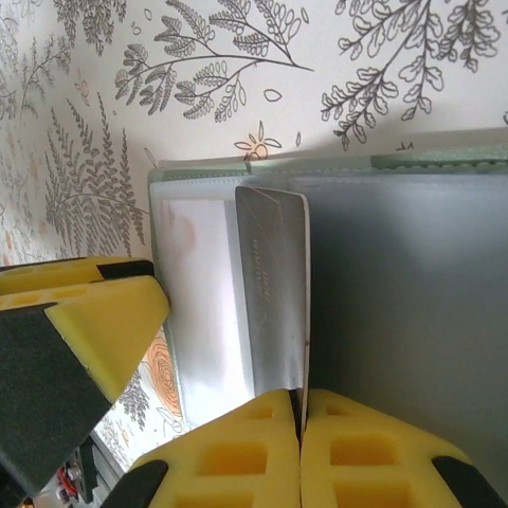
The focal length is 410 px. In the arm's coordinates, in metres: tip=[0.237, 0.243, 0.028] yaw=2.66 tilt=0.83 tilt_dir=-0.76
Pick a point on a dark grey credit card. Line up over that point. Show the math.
Dark grey credit card: at (274, 286)
Going straight down, the gripper lands at: (328, 393)
Error right in the picture ≈ -0.011 m
Error up in the picture ≈ 0.027 m
Picture right, in the arm's axes = (cos(yaw), sin(yaw)) = (cos(2.66), sin(2.66)) = (-0.886, 0.463)
Picture up, in the arm's axes = (-sin(yaw), cos(yaw)) = (-0.463, -0.886)
Move = error right * picture right + error up * picture up = -0.011 * (-0.886, 0.463) + 0.027 * (-0.463, -0.886) = (-0.003, -0.029) m
Target = tip + move = (0.237, 0.243) + (-0.003, -0.029) = (0.234, 0.214) m
Length of the move = sqrt((-0.003)^2 + (-0.029)^2) = 0.029 m
Already lined up (within 0.02 m)? 0.029 >= 0.02, so no
